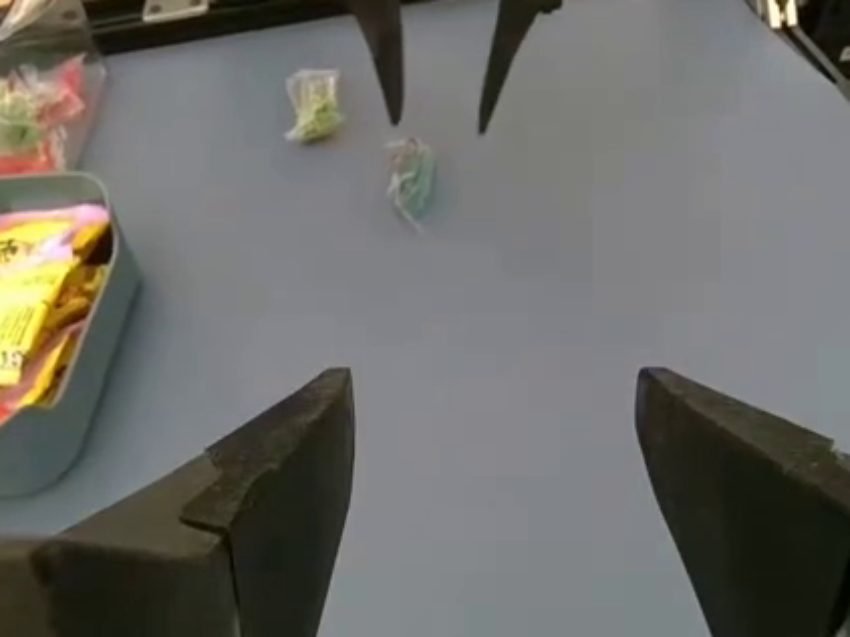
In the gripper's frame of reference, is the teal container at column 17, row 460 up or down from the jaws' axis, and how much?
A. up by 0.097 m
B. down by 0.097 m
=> B
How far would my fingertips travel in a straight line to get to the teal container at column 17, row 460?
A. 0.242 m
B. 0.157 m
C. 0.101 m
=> A
